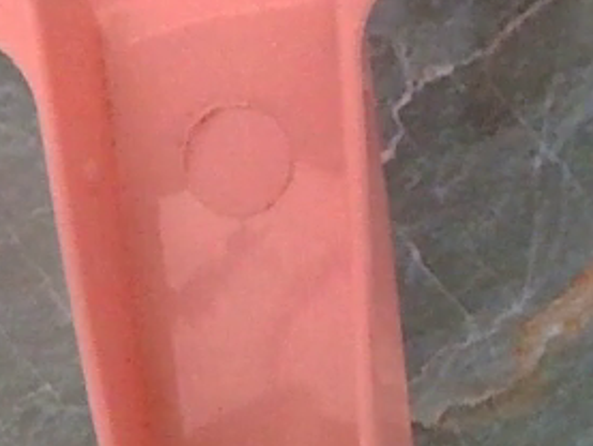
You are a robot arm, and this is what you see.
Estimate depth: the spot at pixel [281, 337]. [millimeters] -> 77mm
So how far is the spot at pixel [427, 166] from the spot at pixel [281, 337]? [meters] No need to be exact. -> 0.03m
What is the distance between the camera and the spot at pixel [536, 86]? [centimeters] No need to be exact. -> 10cm
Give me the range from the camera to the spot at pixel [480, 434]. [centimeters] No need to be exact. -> 10cm
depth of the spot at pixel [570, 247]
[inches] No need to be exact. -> 4in
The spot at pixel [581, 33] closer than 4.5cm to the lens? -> No
